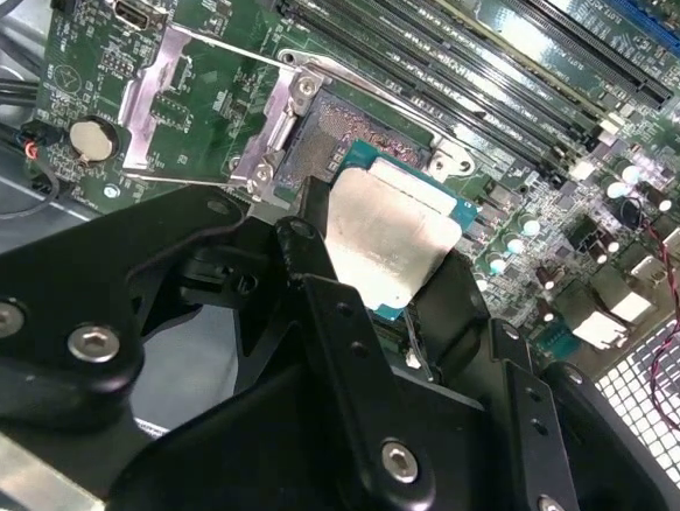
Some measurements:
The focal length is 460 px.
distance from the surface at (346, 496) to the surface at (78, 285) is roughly 50 mm
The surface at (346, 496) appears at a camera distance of 62 mm.
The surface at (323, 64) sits 201 mm from the camera.
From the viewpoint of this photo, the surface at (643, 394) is 210 mm away.
